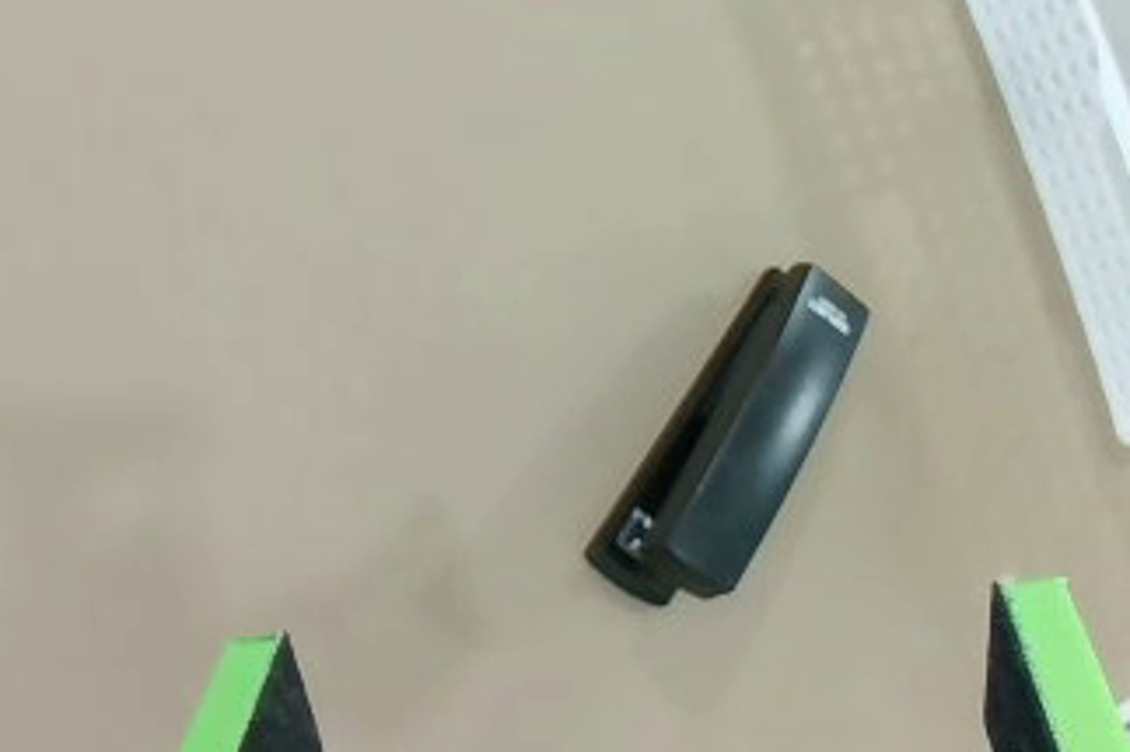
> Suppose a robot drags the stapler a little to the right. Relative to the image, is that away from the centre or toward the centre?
away from the centre
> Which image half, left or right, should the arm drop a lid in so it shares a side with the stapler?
right
